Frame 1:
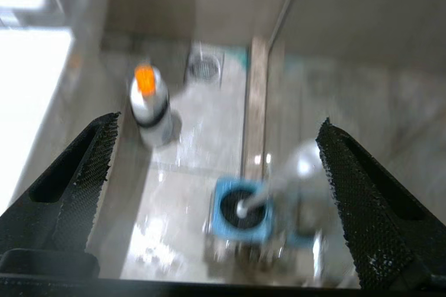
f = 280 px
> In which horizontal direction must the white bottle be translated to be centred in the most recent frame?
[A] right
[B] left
A
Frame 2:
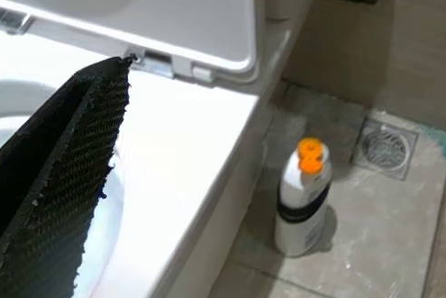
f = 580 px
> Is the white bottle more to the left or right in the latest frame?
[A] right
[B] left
A
